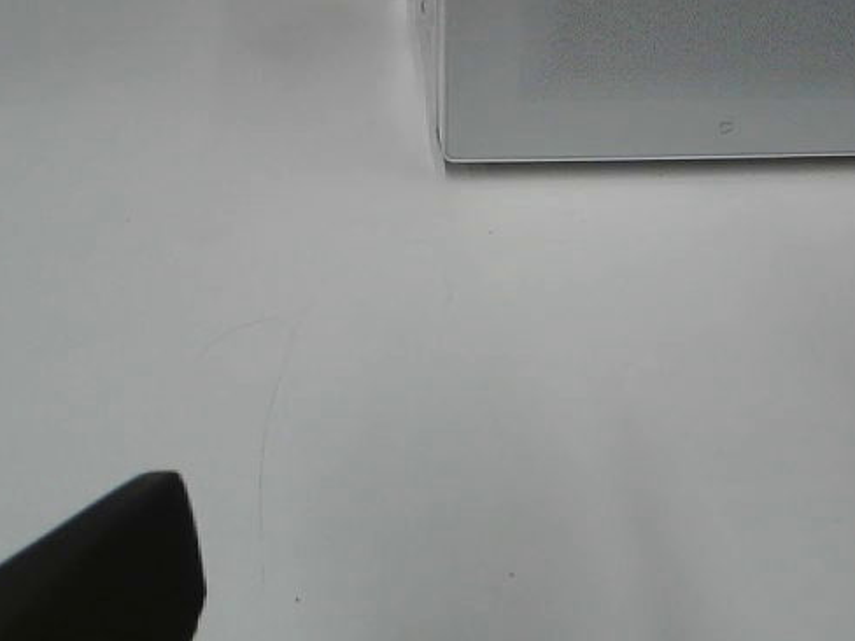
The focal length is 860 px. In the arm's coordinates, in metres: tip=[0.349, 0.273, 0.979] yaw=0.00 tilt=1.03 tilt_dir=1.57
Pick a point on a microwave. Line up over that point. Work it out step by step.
Microwave: at (738, 48)
Spot straight below the gripper: below the image
Error right in the image ≈ 0.117 m
Error up in the image ≈ 0.379 m
Image right, in the arm's axes = (cos(yaw), sin(yaw)) = (cos(0.00), sin(0.00)) = (1.000, 0.000)
Image up, in the arm's axes = (-sin(yaw), cos(yaw)) = (0.000, 1.000)
Move = error right × image right + error up × image up = 0.117 × (1.000, 0.000) + 0.379 × (0.000, 1.000) = (0.117, 0.379) m
Goal = tip + move = (0.349, 0.273) + (0.117, 0.379) = (0.466, 0.652) m
Length of the move = √(0.117² + 0.379²) = 0.397 m
Lined up already (within 0.02 m)? 0.397 ≥ 0.02, so no
